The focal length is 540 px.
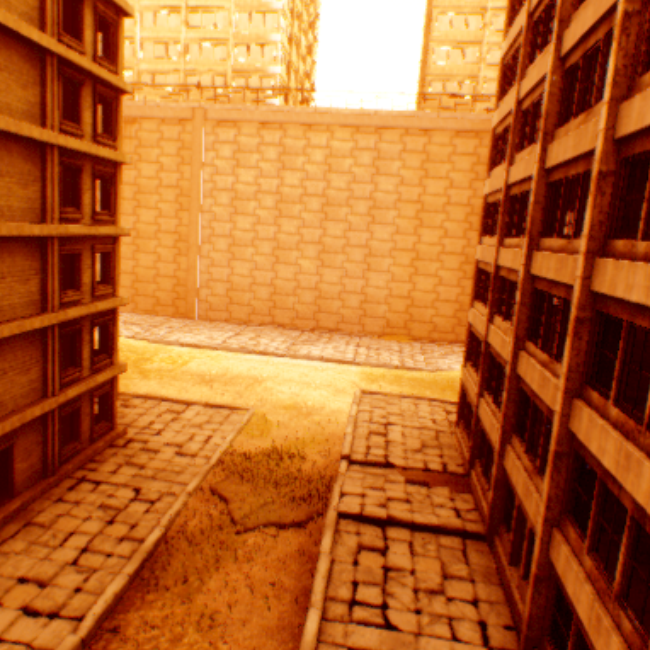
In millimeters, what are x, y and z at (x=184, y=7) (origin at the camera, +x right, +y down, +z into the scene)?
(-14220, -31945, 53715)

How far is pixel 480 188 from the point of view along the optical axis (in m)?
45.0

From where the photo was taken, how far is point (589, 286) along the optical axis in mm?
11639

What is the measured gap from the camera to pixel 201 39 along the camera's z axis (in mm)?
54331

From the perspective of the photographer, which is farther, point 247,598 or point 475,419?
point 475,419

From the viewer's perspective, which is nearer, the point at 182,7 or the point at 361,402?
the point at 361,402

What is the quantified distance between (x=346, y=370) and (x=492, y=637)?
23.4m

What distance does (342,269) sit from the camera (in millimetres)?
47248

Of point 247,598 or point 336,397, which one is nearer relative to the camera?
point 247,598

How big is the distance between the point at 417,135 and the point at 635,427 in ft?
130

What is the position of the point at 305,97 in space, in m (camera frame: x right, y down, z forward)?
(-2.75, -30.04, 71.46)

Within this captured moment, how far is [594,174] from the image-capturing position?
1146 cm

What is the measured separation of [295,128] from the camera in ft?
150

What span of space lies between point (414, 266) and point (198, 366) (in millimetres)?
21042

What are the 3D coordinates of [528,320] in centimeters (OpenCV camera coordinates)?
(604, -15, 1665)

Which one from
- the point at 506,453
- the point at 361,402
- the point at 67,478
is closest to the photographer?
the point at 506,453

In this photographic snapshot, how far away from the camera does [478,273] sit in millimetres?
26283

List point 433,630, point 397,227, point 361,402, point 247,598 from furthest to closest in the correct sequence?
point 397,227
point 361,402
point 247,598
point 433,630

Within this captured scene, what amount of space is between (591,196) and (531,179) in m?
6.67

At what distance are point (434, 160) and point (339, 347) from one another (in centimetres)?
1738

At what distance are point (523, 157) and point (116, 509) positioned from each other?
1876cm

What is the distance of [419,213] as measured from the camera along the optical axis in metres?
45.8

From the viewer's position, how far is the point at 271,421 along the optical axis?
28863 millimetres
